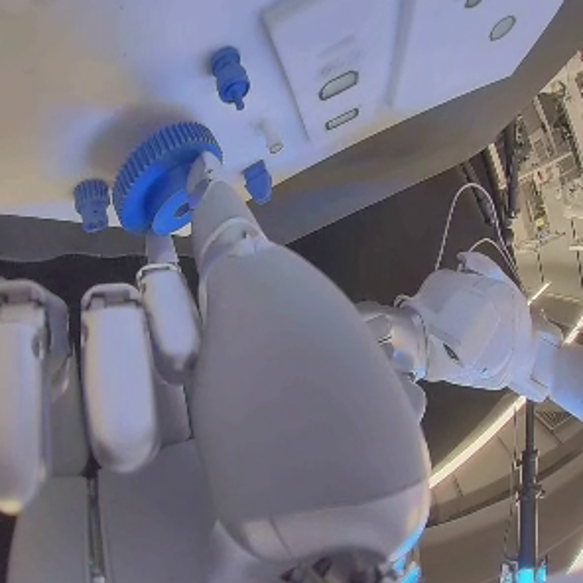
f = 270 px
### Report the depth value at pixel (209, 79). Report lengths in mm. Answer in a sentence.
The range from the camera to pixel (209, 79) is 101 mm.

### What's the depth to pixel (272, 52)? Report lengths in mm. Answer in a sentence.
The z-distance from the camera to pixel (272, 52) is 102 mm.

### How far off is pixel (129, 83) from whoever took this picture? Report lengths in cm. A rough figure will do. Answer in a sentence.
The distance from the camera to pixel (129, 83) is 8 cm.

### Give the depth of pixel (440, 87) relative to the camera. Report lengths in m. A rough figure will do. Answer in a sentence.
The depth of pixel (440, 87) is 0.18 m.

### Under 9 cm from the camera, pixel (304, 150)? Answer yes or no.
No

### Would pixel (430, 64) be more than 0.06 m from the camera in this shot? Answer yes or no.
Yes

